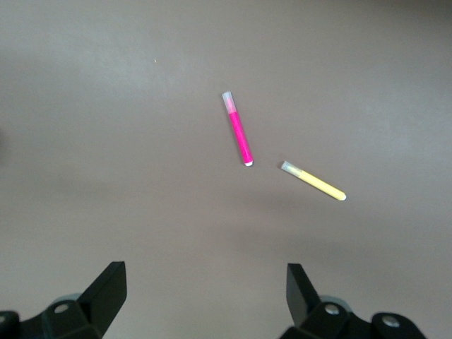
how do i move the hand so it points straight at the magenta pen at column 238, row 129, left/right and up/down
Measure in inches. Tell me briefly. -> It needs 1.3 inches right and 3.7 inches up.
how far should the hand go to the side and up or down to be in front of the yellow pen at column 314, row 181
Measure in inches. Reply in plain English. -> Needs 6.8 inches right and 0.0 inches up to point at the yellow pen at column 314, row 181.
What forward advance puts the fingertips level with the magenta pen at column 238, row 129? Measure in inches. Tell me briefly. -> Close to 12.7 inches.
